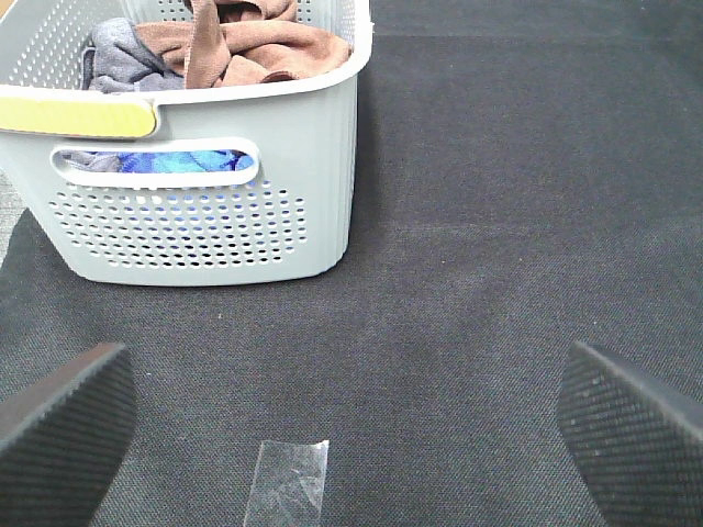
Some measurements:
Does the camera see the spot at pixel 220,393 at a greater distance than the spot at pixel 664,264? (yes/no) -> no
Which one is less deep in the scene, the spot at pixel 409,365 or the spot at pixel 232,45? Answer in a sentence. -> Between the spot at pixel 409,365 and the spot at pixel 232,45, the one more in the foreground is the spot at pixel 409,365.
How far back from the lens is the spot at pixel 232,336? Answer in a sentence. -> The distance from the camera to the spot at pixel 232,336 is 40.9 centimetres.
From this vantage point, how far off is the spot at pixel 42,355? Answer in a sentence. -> In this image, the depth of the spot at pixel 42,355 is roughly 39.8 centimetres.
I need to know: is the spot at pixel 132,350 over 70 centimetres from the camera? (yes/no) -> no
